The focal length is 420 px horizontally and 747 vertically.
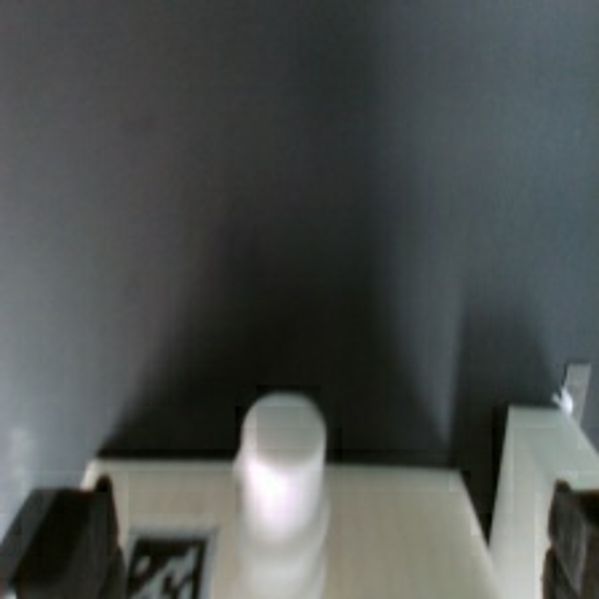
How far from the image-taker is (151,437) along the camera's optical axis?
13.5cm

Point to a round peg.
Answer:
[282, 469]

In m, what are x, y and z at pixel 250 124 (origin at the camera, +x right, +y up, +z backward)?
(-0.015, 0.027, -0.117)

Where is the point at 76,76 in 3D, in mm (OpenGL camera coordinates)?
(-60, 32, -112)

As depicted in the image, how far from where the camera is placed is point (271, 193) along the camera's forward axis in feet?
0.40

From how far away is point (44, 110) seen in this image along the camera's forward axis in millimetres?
113

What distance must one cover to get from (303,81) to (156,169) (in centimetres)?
4.3

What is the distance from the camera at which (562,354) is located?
0.14m

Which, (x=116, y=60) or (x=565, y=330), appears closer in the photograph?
(x=116, y=60)

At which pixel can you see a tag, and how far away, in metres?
[167, 568], 0.111 metres

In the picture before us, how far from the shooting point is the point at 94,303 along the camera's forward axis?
0.409 ft

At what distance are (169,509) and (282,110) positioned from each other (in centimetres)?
7.2

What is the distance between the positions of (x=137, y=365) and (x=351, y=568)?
7.2cm

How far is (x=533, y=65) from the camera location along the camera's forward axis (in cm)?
11.8

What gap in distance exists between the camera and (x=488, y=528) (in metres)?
0.15

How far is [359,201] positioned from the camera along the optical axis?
12.3cm

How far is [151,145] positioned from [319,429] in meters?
0.06
